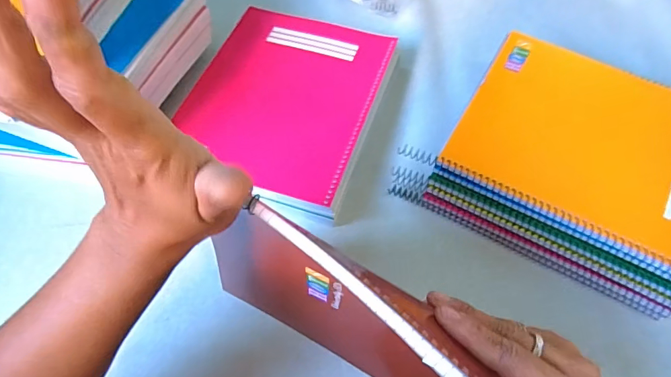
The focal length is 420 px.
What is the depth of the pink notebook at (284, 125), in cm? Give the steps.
Edges: (326, 22), (258, 195)
True size ≈ 21.3 cm
Size in the image = √((326 - 258)² + (195 - 22)²) = 186 px
Depth = focal length × true size / size in the image = 420 × 21.3 / 186 = 48.1 cm
